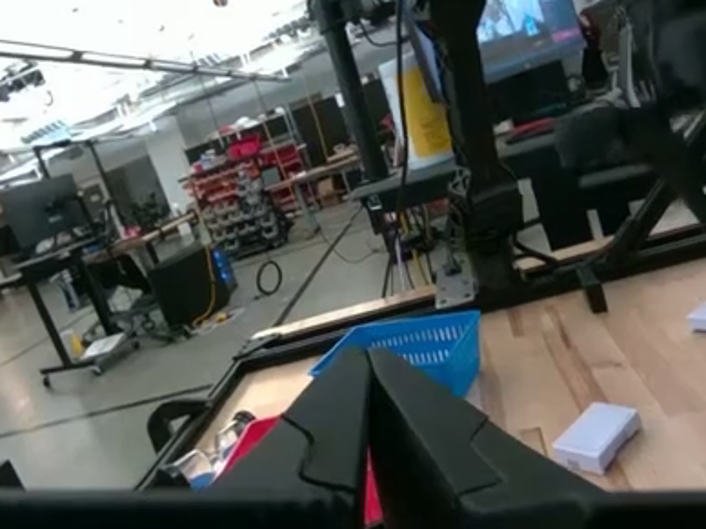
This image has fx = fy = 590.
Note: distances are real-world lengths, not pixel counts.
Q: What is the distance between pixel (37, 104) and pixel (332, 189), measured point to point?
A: It's about 232.2 cm.
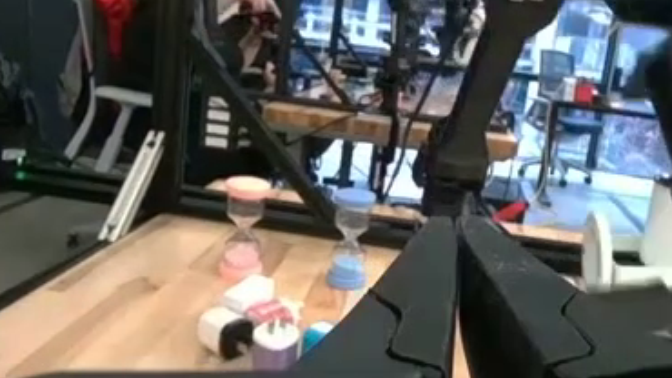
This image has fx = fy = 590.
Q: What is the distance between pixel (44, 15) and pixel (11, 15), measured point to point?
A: It's about 23.3 cm.
